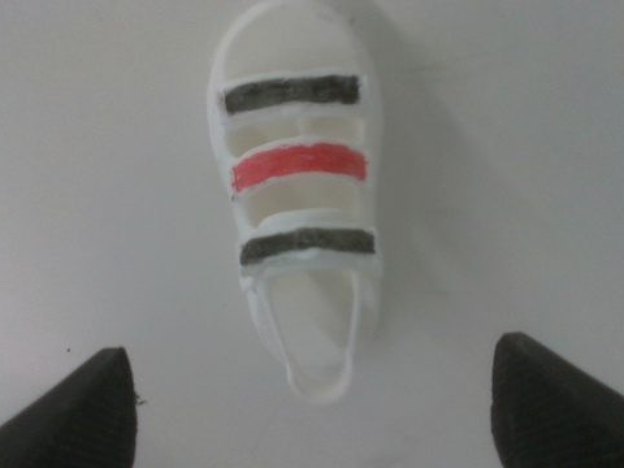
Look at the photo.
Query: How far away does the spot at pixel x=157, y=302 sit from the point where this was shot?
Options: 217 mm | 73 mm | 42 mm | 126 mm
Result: 217 mm
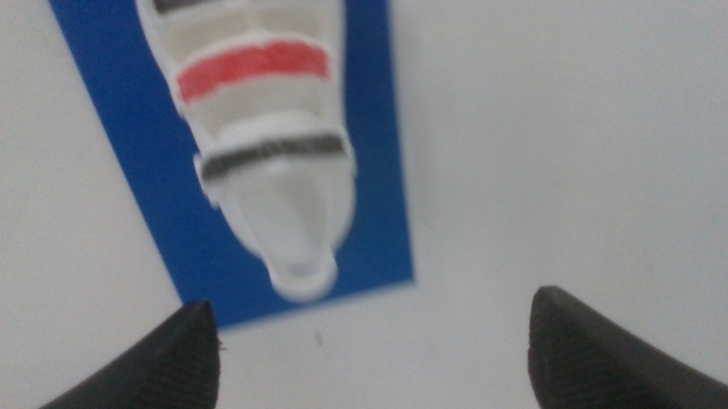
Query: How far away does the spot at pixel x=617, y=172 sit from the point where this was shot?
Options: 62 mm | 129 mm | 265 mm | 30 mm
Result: 265 mm
